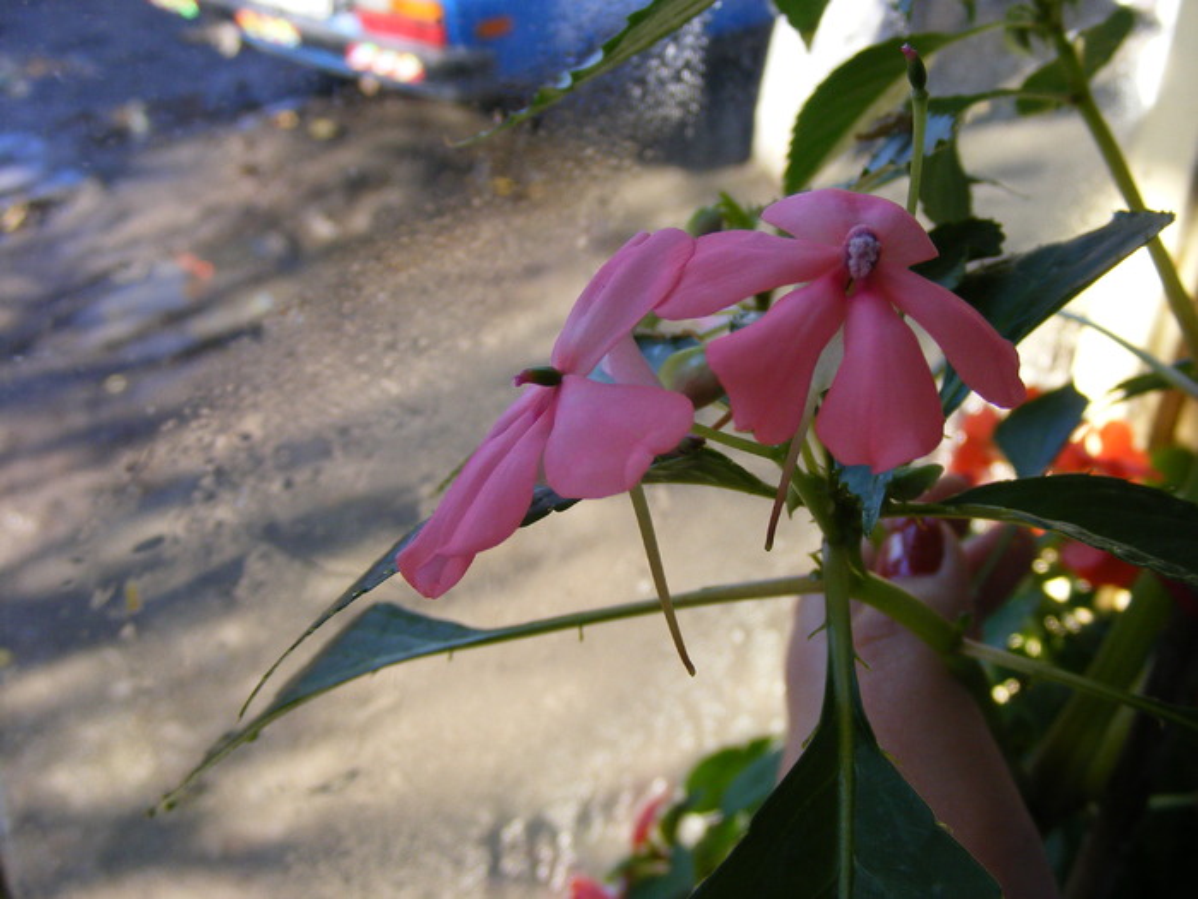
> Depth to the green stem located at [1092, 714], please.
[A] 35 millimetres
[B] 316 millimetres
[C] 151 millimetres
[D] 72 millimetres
B
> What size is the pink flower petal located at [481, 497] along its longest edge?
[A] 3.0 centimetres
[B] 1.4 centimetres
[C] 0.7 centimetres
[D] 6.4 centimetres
A
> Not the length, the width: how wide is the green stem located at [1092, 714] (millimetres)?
13 millimetres
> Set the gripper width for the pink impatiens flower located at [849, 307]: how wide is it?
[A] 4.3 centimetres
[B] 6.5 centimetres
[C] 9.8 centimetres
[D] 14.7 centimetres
A
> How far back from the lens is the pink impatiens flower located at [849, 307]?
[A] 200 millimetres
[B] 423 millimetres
A
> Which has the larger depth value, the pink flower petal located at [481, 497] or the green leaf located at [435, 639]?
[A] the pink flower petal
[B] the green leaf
B
